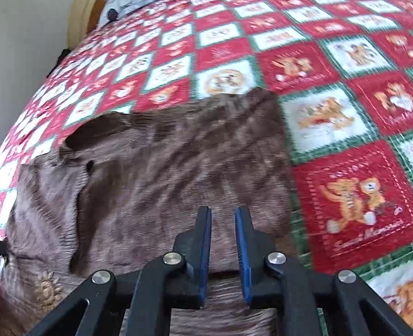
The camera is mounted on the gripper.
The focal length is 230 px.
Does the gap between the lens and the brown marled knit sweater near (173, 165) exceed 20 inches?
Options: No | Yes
No
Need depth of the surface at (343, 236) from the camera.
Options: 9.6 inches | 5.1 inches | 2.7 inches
5.1 inches
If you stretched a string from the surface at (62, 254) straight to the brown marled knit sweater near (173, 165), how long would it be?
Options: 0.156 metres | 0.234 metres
0.156 metres
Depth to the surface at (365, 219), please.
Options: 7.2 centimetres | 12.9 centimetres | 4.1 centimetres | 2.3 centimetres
12.9 centimetres
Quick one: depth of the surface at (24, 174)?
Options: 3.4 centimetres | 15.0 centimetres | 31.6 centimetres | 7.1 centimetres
31.6 centimetres
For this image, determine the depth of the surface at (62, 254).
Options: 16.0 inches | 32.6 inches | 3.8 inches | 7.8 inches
7.8 inches
